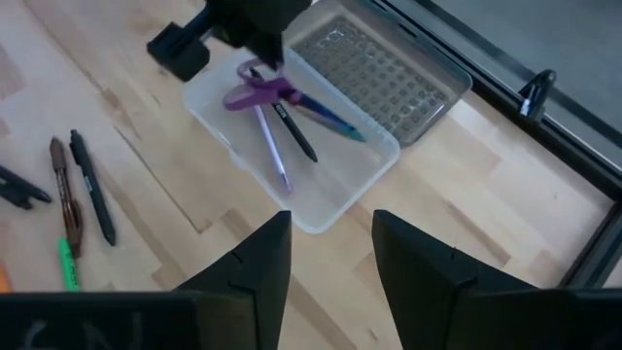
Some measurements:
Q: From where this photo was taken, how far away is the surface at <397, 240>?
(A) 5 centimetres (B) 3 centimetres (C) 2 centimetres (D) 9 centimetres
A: D
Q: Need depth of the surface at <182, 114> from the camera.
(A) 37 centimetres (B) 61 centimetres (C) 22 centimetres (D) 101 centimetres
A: A
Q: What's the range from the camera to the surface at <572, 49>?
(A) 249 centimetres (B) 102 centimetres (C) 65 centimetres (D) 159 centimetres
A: D
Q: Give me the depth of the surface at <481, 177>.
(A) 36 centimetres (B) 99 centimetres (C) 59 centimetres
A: A
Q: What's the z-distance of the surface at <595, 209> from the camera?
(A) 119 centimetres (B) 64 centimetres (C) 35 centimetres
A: C
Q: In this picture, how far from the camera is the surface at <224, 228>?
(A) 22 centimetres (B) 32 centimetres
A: B
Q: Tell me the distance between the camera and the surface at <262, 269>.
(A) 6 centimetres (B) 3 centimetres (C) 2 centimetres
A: A
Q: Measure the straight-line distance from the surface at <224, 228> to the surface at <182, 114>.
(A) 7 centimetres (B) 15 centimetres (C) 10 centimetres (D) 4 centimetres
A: B
